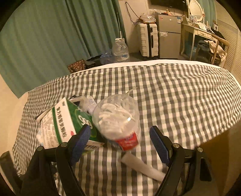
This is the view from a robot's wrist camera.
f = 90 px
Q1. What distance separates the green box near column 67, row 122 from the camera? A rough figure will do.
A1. 112 mm

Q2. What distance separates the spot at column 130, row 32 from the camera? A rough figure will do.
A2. 1370 mm

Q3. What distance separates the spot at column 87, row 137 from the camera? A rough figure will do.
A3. 101 mm

